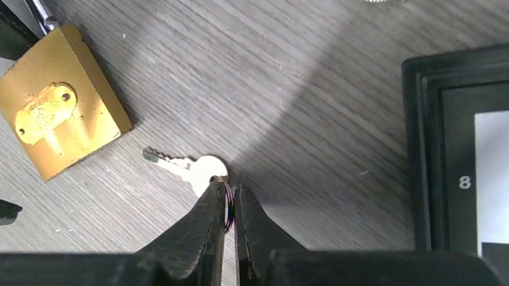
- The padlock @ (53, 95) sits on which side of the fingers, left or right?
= left
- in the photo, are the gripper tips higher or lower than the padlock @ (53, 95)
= lower
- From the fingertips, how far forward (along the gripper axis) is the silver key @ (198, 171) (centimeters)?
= 1.2
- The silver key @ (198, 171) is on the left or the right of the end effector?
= left
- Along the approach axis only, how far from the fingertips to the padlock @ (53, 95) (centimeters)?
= 3.4
